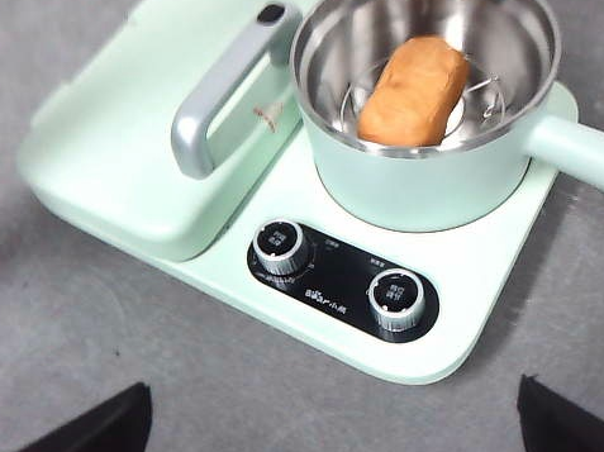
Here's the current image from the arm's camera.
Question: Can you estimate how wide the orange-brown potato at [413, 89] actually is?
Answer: ~4.6 centimeters.

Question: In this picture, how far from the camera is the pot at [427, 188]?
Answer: ~33.6 centimeters.

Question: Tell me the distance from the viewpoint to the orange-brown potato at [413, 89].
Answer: ~32.7 centimeters.

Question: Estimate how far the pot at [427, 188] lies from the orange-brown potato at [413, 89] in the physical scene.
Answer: ~5.7 centimeters.

